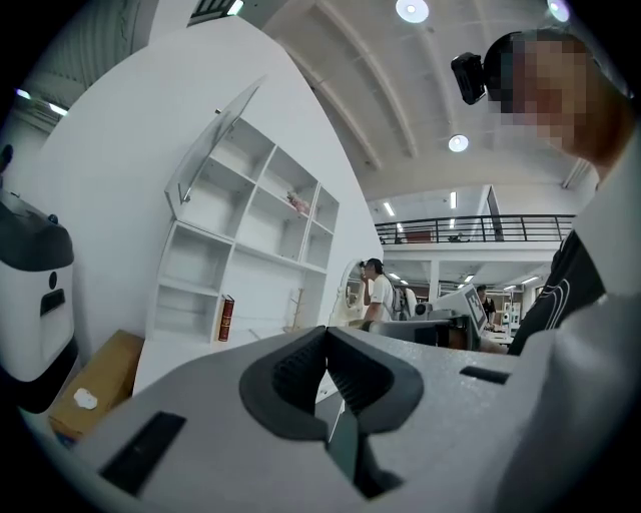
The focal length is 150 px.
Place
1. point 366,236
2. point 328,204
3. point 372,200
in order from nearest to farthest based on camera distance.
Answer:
point 328,204 < point 366,236 < point 372,200

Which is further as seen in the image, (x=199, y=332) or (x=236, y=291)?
(x=236, y=291)

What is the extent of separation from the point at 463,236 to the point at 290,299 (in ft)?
16.581

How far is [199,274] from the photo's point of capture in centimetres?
68.4

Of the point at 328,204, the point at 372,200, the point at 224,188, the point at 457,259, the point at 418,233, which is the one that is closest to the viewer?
the point at 224,188

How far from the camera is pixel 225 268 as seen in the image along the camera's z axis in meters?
0.610

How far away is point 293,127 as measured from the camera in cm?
115.8

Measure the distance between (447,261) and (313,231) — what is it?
13.325ft

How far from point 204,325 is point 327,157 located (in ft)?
6.073

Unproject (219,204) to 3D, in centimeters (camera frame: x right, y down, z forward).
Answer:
(-59.9, -28.8, 75.9)

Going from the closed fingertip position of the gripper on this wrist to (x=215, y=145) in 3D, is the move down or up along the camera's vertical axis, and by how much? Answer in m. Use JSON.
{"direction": "up", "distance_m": 0.541}

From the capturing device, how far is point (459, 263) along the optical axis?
10.995 feet

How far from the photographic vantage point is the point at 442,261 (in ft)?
11.367

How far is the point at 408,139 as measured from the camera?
3898mm

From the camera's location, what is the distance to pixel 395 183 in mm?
5055

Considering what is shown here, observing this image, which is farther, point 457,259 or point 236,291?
point 457,259

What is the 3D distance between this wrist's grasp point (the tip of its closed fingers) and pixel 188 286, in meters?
0.694

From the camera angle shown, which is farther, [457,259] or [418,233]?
[418,233]

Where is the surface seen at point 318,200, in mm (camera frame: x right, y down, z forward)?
(-33, -467, 1276)

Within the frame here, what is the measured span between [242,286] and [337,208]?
3.072ft

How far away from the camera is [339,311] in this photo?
1642 mm

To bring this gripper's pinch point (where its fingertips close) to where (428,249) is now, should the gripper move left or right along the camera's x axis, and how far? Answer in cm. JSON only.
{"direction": "right", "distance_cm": 293.1}

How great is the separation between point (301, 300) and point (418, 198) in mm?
6015

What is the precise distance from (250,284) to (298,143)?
128.5 cm

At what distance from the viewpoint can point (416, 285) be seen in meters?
5.512

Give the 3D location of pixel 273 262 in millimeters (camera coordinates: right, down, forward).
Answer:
(-346, 55, 1042)

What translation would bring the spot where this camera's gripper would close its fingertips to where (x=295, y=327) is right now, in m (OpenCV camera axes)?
(-0.216, 0.514, 0.986)
